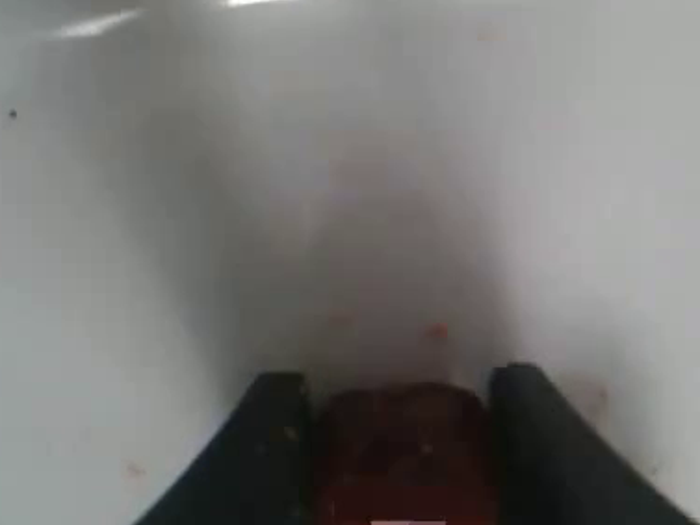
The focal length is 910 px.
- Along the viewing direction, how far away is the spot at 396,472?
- Its depth is about 10.6 centimeters.
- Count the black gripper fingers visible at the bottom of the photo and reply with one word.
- Two
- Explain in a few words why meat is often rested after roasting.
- To help it keep its juices
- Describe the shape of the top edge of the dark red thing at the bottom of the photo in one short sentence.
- Its top edge is gently rounded.
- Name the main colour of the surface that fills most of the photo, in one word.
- White
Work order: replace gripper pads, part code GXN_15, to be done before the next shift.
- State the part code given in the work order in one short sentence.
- The part code is GXN_15.
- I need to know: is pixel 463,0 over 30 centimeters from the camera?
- No.
